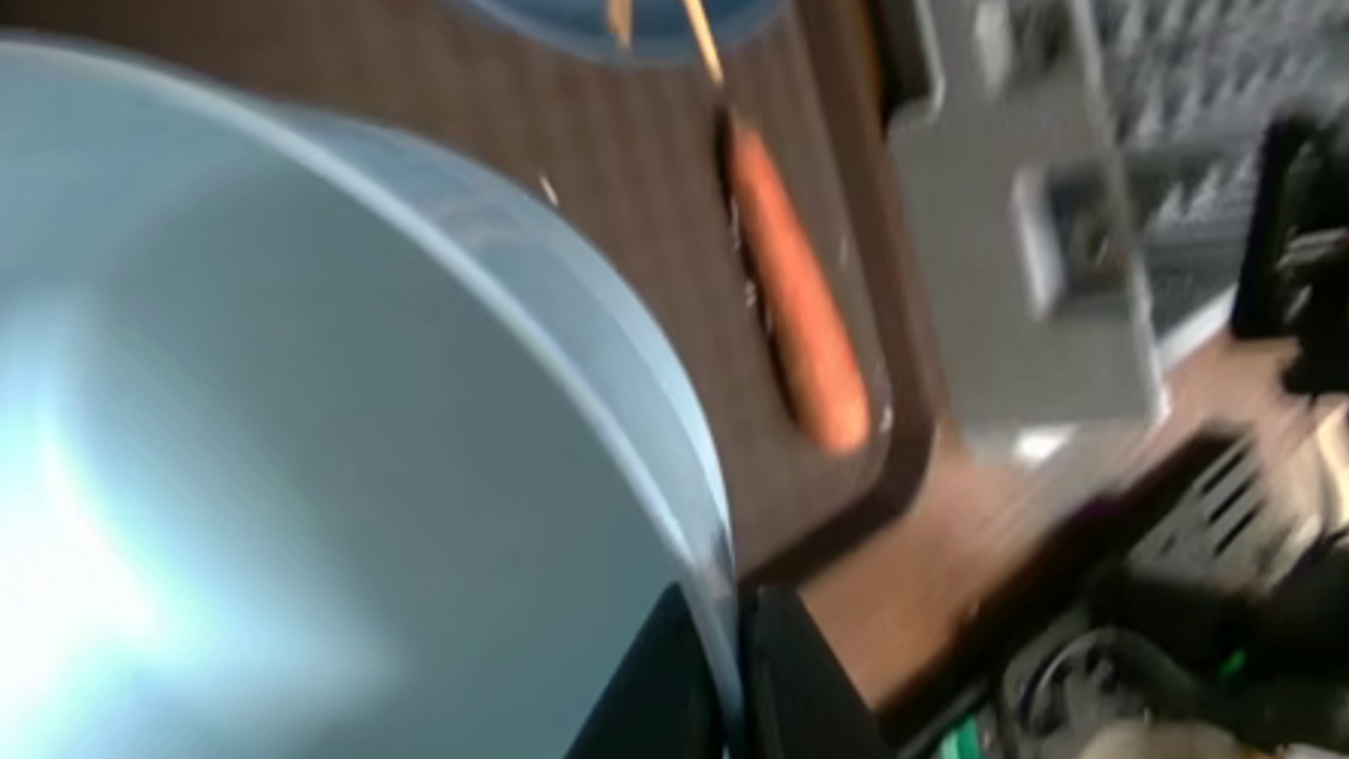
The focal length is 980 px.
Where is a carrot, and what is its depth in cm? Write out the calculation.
Position in the image: (814, 341)
Edges: (737, 118), (847, 450)
Apparent size = √((847 − 737)² + (450 − 118)²) = 350 px
Physical size ≈ 13.2 cm
Depth = focal length × physical size / apparent size = 980 × 13.2 / 350 = 37.0 cm
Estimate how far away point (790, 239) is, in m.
0.366
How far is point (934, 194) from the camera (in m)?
0.427
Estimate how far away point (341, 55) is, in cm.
28.6
